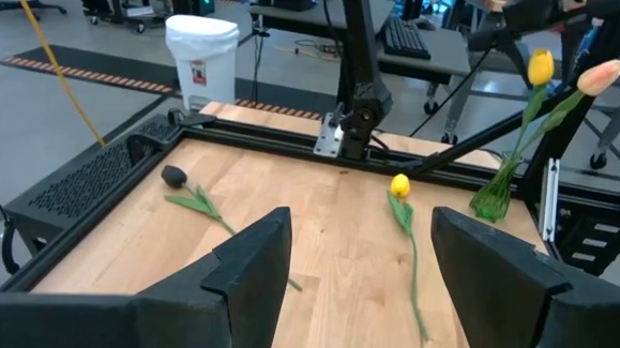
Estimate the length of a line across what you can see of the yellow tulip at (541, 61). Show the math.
Actual span ≈ 4.6 cm
Opposite edges: (541, 49), (541, 84)
Span in pixels = 84 - 49 = 35 px
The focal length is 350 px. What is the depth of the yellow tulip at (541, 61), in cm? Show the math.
Distance from the camera = focal length · actual span / span in pixels = 350 · 4.6 / 35 = 46.0 cm
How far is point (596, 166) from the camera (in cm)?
257.3
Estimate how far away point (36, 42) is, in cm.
349.9
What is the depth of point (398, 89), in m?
3.375
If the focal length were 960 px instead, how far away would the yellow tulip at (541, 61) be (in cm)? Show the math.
Distance from the camera = focal length · actual span / span in pixels = 960 · 4.6 / 35 = 126.2 cm
